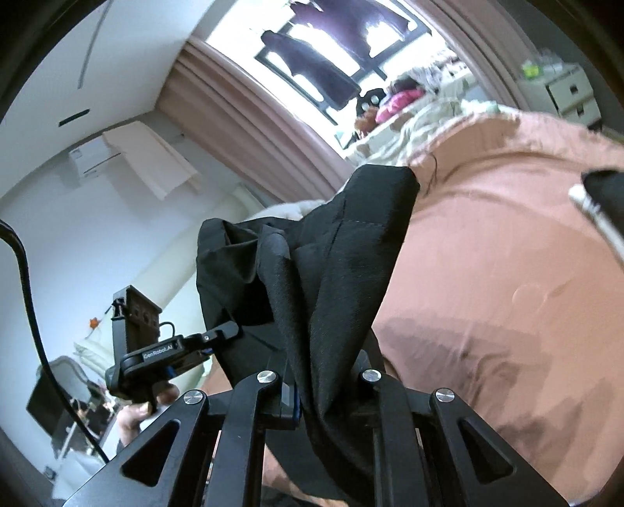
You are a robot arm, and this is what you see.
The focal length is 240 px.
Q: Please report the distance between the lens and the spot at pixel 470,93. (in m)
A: It's about 0.998 m away.
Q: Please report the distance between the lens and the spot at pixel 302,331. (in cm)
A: Depth: 8.8 cm.
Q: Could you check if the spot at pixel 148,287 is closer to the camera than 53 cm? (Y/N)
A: N
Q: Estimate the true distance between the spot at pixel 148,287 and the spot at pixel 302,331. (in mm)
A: Around 1553 mm, point to point.
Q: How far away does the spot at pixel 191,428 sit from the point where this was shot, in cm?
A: Roughly 5.0 cm from the viewpoint.
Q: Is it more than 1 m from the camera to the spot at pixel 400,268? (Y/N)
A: N
